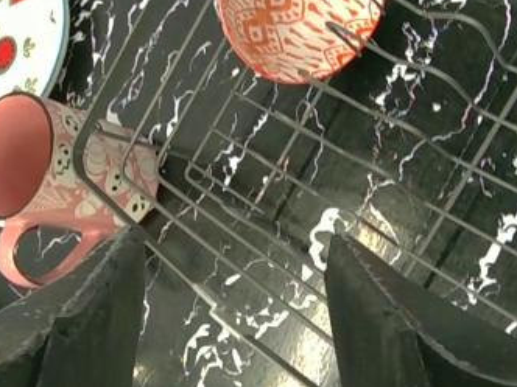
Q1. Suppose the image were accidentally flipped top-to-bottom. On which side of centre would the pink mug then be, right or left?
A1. left

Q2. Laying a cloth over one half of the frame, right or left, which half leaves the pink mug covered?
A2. left

